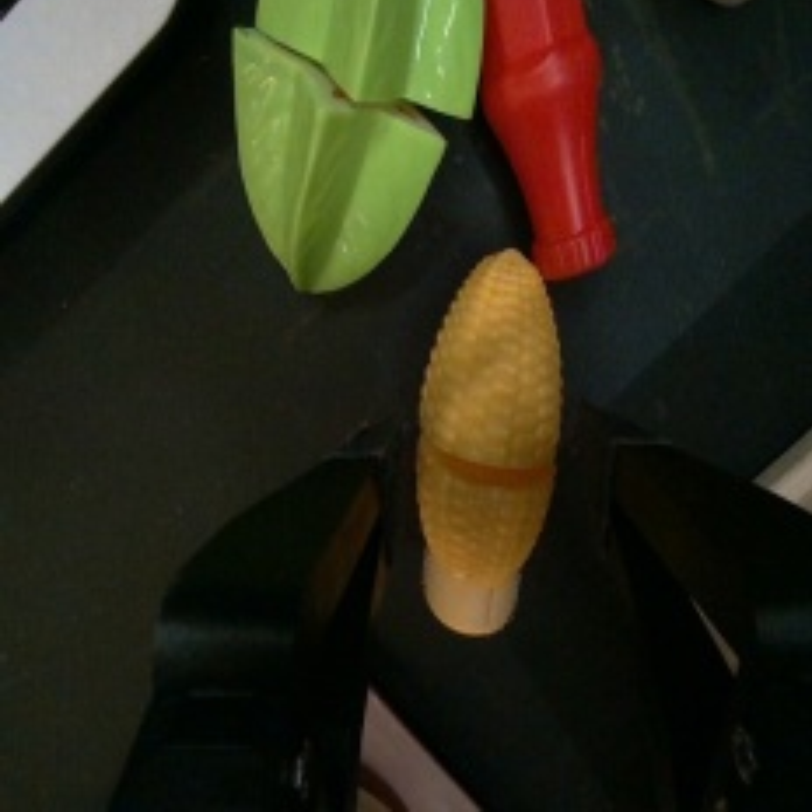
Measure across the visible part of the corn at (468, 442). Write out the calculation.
Actual span ≈ 3.6 cm
Edge pixels: (418, 442), (558, 442)
Span in pixels = 558 - 418 = 140 px
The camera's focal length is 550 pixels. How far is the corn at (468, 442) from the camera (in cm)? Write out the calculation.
Distance = focal length × actual span / span in pixels = 550 × 3.6 / 140 = 14.1 cm
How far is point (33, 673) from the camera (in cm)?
18.5
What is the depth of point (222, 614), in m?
0.072
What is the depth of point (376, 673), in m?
0.188
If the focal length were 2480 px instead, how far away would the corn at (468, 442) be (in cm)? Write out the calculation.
Distance = focal length × actual span / span in pixels = 2480 × 3.6 / 140 = 63.8 cm
